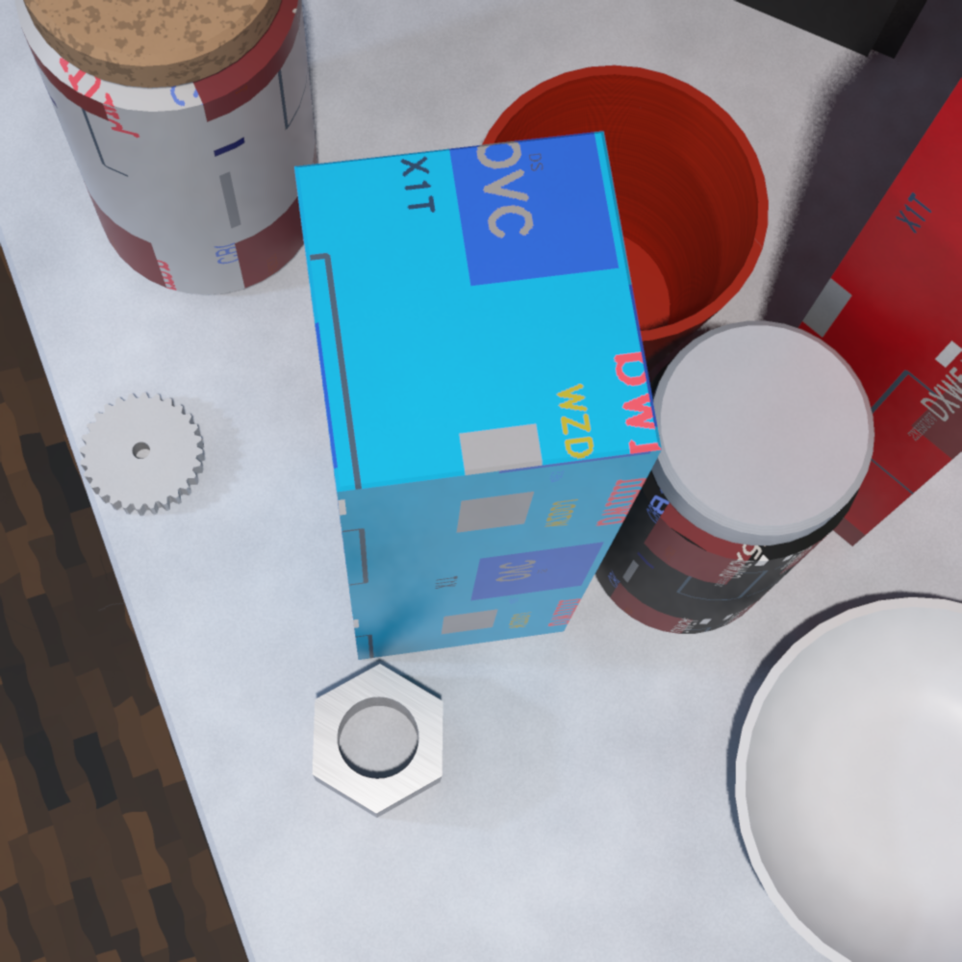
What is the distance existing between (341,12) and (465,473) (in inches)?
12.09

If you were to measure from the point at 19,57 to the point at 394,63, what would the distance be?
0.13 meters

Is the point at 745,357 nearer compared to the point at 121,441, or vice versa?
the point at 745,357

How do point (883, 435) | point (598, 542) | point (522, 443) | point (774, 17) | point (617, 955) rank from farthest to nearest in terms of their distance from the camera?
point (774, 17)
point (617, 955)
point (883, 435)
point (598, 542)
point (522, 443)

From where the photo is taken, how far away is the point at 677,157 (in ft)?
1.72

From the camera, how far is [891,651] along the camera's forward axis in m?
0.53

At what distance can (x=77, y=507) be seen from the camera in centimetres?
135.5

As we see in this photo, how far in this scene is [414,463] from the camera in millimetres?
338

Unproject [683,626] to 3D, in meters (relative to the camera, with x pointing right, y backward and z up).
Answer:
(0.062, -0.525, -0.045)

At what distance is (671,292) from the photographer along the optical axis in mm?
566

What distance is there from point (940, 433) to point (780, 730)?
0.12 metres

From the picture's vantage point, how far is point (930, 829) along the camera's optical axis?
52.7cm

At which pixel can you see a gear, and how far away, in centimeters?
(136, 435), 54.3 centimeters

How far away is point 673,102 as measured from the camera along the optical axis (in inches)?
19.88

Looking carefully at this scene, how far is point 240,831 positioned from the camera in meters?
0.52

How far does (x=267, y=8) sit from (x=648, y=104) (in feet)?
0.43

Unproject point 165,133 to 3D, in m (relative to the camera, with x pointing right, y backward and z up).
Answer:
(-0.083, -0.448, 0.091)

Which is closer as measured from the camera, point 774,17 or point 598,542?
point 598,542

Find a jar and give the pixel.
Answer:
(739, 474)
